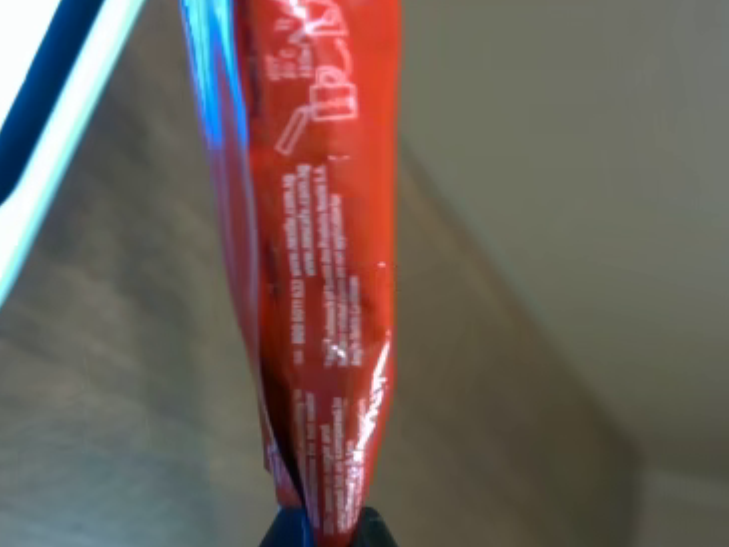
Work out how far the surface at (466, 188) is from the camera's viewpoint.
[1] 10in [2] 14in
[2]
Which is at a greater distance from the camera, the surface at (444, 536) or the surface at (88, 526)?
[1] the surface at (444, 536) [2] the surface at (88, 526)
[1]
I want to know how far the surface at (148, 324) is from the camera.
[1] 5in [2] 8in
[2]
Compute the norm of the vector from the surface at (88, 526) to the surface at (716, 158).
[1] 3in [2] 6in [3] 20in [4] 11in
[4]
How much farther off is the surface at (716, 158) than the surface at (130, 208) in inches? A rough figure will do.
3in
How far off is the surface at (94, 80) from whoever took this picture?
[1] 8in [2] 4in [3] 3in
[2]
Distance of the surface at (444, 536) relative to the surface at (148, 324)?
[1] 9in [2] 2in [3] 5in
[1]
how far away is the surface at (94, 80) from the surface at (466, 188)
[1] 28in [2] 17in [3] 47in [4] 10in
[4]
